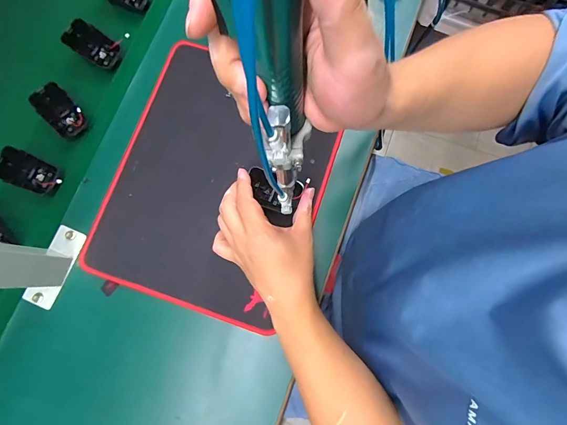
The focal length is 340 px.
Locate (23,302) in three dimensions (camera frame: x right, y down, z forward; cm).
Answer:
(-31.6, 11.0, 40.8)

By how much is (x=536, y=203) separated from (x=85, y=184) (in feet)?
1.607

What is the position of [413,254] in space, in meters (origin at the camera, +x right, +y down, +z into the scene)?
(0.135, 0.043, 0.347)

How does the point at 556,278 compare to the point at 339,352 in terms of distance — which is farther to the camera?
the point at 339,352

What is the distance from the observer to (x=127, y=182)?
0.438 meters

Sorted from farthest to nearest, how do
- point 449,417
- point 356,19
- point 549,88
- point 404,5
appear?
1. point 404,5
2. point 549,88
3. point 449,417
4. point 356,19

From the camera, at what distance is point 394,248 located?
0.394m

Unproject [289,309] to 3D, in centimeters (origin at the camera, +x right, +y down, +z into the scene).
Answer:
(0.6, 10.2, 35.5)

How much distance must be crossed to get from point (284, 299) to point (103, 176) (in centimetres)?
29.1

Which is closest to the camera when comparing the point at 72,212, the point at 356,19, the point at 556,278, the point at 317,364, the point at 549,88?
the point at 356,19

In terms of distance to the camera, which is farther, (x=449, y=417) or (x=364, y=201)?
(x=364, y=201)

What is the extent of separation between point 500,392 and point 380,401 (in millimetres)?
160

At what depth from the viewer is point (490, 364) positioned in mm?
226

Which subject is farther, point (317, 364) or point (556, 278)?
point (317, 364)

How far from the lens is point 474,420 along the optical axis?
23.0 cm

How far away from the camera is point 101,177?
0.444 m

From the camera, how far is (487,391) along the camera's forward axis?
0.223 m

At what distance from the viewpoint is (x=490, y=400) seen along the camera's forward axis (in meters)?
0.219

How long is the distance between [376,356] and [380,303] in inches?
2.43

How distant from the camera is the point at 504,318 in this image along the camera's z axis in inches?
9.06

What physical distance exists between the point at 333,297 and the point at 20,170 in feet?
1.565

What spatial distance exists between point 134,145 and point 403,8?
0.424 m

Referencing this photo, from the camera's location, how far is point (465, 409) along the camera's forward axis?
239mm
